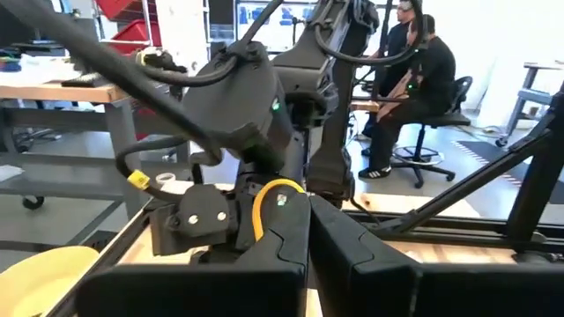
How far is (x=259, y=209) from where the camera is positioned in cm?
21.3

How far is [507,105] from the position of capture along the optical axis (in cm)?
375.8

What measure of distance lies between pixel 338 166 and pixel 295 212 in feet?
1.398

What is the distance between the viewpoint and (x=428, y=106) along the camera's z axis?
2.325 meters

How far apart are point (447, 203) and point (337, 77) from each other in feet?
1.001

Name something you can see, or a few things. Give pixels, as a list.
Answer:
- yellow rubber band (257, 215)

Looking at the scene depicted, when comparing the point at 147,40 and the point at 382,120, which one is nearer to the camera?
the point at 147,40

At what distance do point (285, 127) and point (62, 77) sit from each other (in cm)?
115.1

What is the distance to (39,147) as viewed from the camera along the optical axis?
2706 mm

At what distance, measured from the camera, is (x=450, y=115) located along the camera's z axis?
95.78 inches

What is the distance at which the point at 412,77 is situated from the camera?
90.49 inches

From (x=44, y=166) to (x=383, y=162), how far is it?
8.501 feet

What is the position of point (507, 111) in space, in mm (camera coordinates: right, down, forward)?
(2970, -658, 3756)

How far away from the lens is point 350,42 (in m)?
0.436

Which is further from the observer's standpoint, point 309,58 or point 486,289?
point 309,58

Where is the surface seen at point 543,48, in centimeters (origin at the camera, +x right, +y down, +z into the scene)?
(323.9, -139.9, 353.2)

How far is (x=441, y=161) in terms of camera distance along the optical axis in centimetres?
297.0

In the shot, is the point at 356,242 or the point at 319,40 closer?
the point at 356,242
